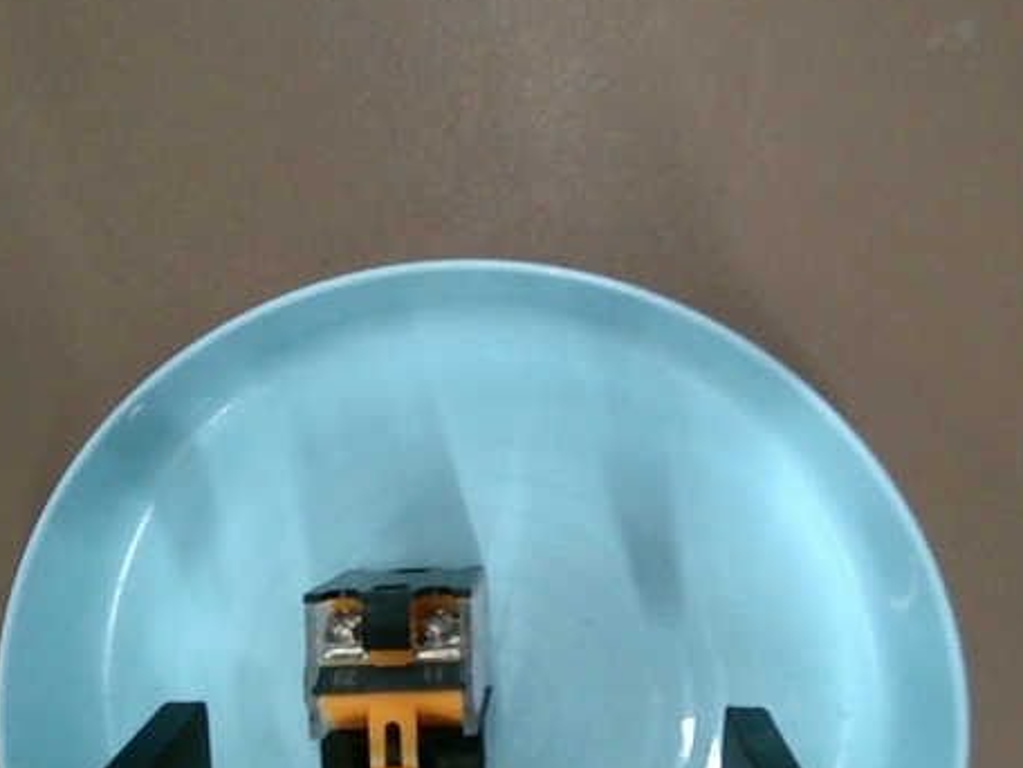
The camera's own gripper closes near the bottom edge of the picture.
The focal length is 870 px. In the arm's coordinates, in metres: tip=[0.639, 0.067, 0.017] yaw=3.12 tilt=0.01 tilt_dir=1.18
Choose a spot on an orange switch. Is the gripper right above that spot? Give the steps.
Orange switch: at (398, 719)
Spot straight below the gripper: (466, 754)
Error right in the image ≈ -0.010 m
Error up in the image ≈ 0.014 m
Image right, in the arm's axes = (cos(yaw), sin(yaw)) = (cos(3.12), sin(3.12)) = (-1.000, 0.022)
Image up, in the arm's axes = (-sin(yaw), cos(yaw)) = (-0.022, -1.000)
Move = error right × image right + error up × image up = -0.010 × (-1.000, 0.022) + 0.014 × (-0.022, -1.000) = (0.010, -0.014) m
Target = tip + move = (0.639, 0.067) + (0.010, -0.014) = (0.649, 0.053) m
Distance to move = √(0.010² + (-0.014)²) = 0.017 m
Lined up (within 0.02 m)? 0.017 < 0.02, so yes
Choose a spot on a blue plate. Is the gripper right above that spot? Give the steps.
Blue plate: at (469, 360)
Spot straight below the gripper: (466, 754)
Error right in the image ≈ 0.001 m
Error up in the image ≈ 0.074 m
Image right, in the arm's axes = (cos(yaw), sin(yaw)) = (cos(3.12), sin(3.12)) = (-1.000, 0.022)
Image up, in the arm's axes = (-sin(yaw), cos(yaw)) = (-0.022, -1.000)
Move = error right × image right + error up × image up = 0.001 × (-1.000, 0.022) + 0.074 × (-0.022, -1.000) = (-0.003, -0.074) m
Target = tip + move = (0.639, 0.067) + (-0.003, -0.074) = (0.636, -0.007) m
Distance to move = √((-0.003)² + (-0.074)²) = 0.074 m
Lined up (within 0.02 m)? 0.074 ≥ 0.02, so no
